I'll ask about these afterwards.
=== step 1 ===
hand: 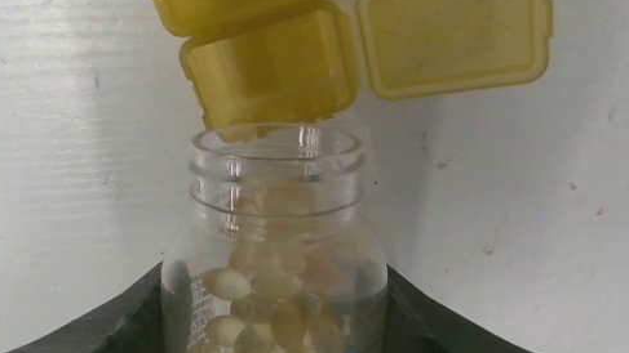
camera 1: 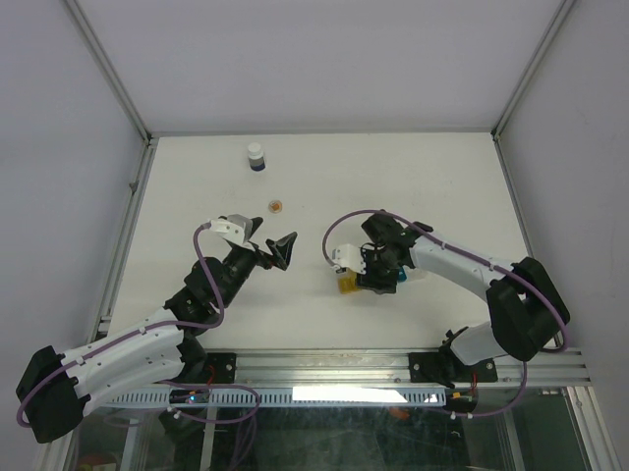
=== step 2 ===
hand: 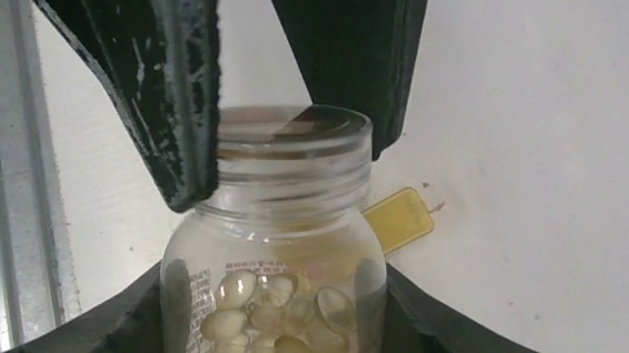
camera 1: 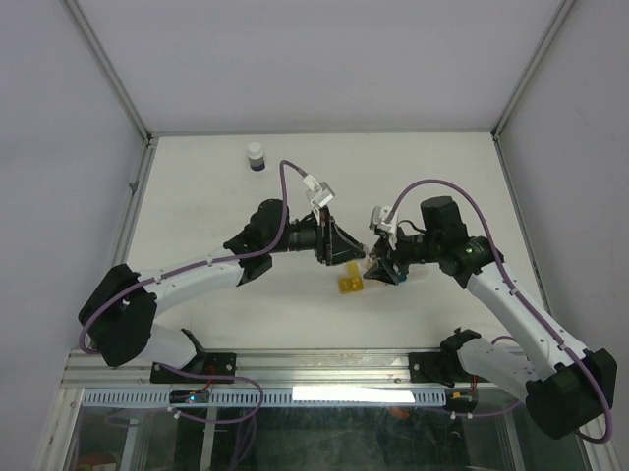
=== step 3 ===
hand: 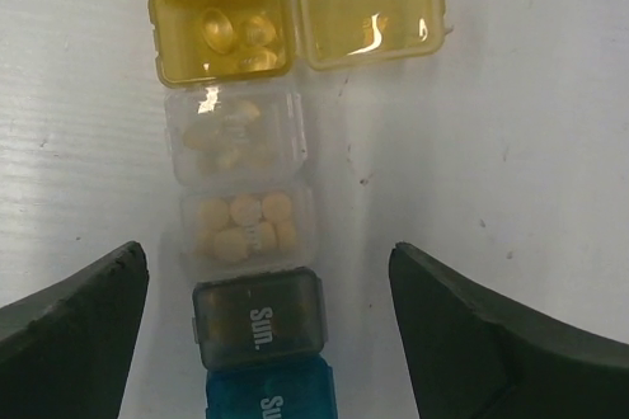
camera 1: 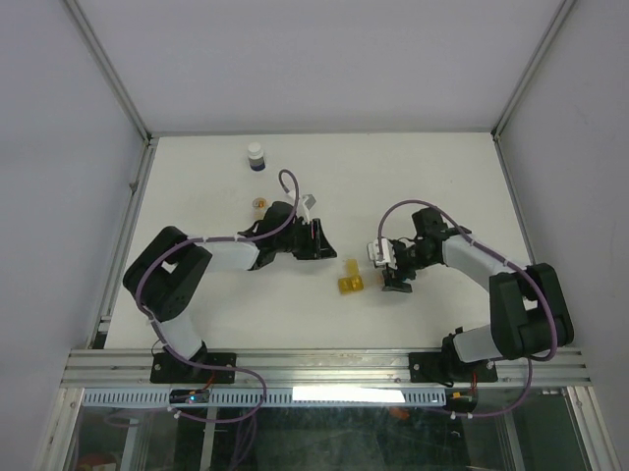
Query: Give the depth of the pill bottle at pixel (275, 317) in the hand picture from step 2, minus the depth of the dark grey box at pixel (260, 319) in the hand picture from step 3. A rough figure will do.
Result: -5 cm.
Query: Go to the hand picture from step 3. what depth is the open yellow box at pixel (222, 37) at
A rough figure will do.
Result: 14 cm.
